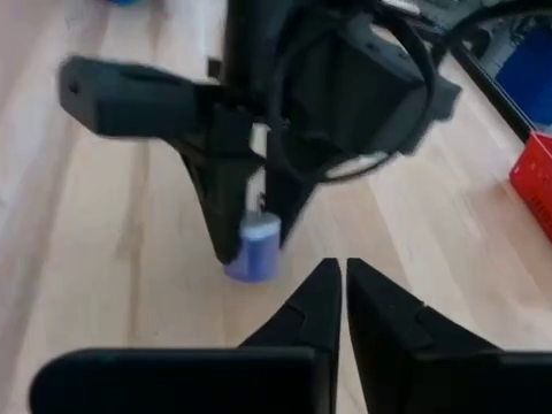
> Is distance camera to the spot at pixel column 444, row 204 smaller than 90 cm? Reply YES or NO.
YES
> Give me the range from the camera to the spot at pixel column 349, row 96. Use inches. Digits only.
5.8
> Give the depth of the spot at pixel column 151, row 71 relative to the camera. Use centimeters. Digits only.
13.9
